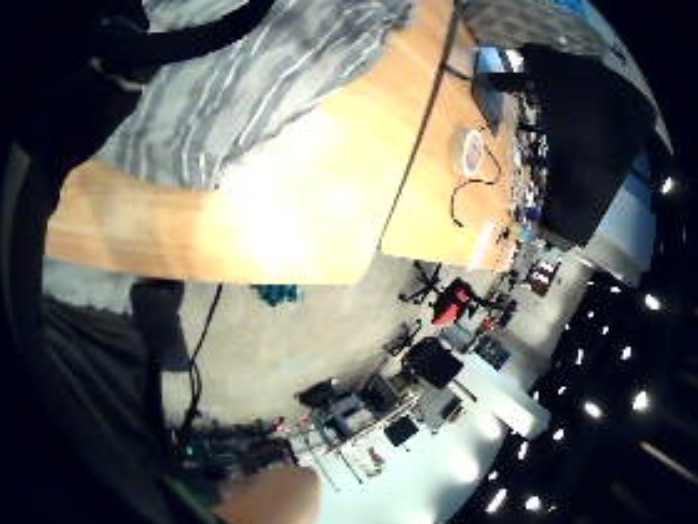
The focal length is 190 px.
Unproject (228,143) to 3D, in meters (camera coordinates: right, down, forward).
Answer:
(-0.088, -0.086, 0.109)

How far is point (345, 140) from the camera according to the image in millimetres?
187

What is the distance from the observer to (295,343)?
1329mm

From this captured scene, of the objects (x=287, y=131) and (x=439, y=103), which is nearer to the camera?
(x=287, y=131)

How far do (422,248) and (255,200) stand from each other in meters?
0.396

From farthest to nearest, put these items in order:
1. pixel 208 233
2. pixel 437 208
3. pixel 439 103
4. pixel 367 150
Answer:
pixel 437 208
pixel 439 103
pixel 367 150
pixel 208 233

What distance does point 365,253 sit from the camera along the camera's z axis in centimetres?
27.4

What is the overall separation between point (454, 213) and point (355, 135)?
0.405m

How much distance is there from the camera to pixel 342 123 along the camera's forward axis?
176 mm

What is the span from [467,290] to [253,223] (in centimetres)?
170.4

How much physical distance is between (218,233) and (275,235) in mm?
57

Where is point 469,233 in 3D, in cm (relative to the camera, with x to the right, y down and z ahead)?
(42.4, -9.4, 60.7)

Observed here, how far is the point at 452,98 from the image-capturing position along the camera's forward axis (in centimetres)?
31.3

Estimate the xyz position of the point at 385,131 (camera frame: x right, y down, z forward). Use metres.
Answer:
(0.048, -0.165, 0.211)

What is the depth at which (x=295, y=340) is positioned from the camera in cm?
131.8

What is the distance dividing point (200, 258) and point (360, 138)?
0.701ft

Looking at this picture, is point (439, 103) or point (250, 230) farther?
point (439, 103)

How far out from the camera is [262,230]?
0.179 meters

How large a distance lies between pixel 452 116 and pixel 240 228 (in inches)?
19.12

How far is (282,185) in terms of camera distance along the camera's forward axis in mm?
171

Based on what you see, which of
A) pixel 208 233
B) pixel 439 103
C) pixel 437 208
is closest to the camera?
pixel 208 233

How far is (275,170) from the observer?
0.161 m

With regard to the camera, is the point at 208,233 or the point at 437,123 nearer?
the point at 208,233
